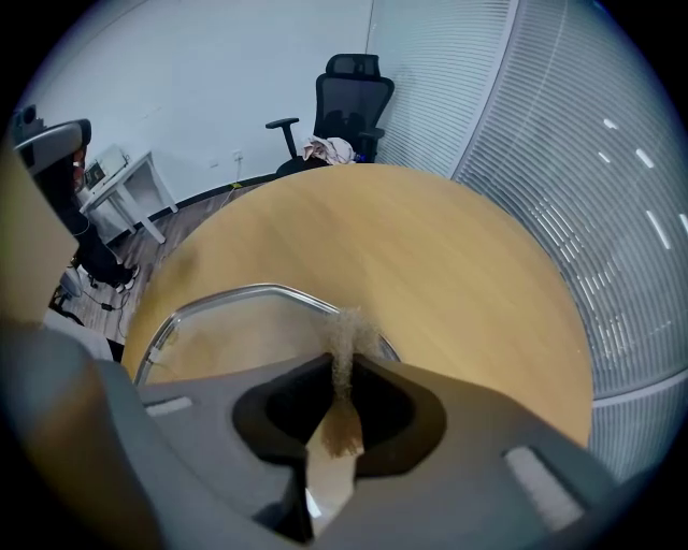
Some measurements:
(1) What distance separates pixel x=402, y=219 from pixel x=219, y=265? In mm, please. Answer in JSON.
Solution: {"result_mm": 278}
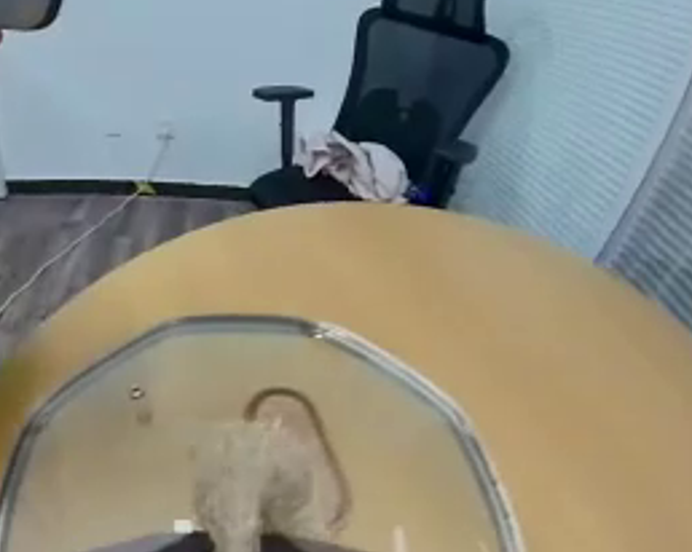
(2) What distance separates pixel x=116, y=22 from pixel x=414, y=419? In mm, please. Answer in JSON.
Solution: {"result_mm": 2078}
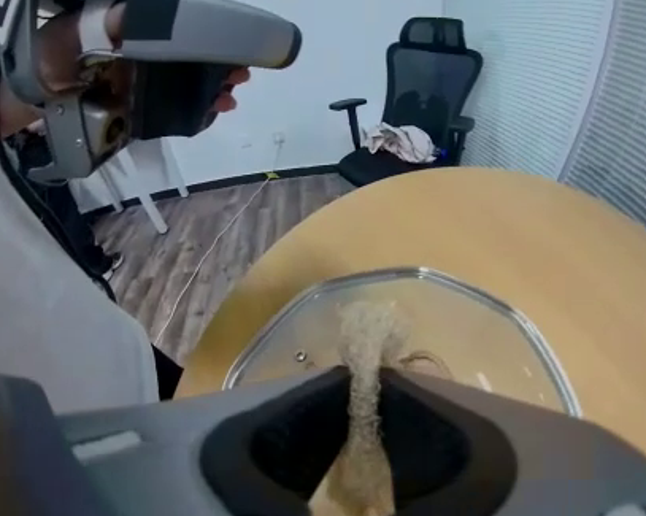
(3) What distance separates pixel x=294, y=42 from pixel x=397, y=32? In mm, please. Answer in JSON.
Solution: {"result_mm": 1977}
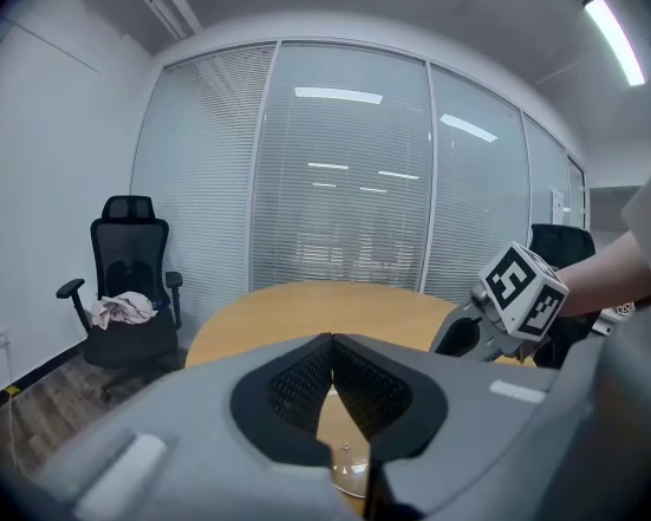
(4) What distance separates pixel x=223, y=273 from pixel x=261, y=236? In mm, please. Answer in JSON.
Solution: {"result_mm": 365}
